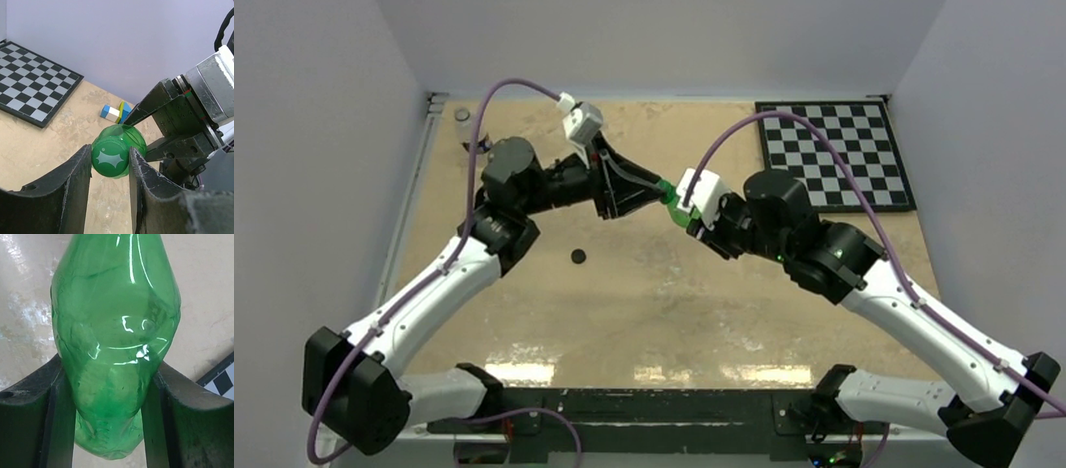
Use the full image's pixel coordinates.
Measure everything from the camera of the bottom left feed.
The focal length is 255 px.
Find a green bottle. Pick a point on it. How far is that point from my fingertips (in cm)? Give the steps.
Where the fingertips would meet: pixel (109, 347), depth ≈ 14.9 cm
Green bottle: pixel (116, 326), depth ≈ 8.6 cm
Forward = object depth − fingertip depth = 8.6 − 14.9 = -6.3 cm
Right of the fingertips ≈ 0.3 cm
Down from the fingertips ≈ -1.5 cm
Distance = √(forward² + right² + down²) = √((-6.3)² + 0.3² + (-1.5)²) = 6.5 cm
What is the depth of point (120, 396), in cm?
9.7
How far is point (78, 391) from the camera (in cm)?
9.7
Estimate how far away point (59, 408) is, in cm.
8.4
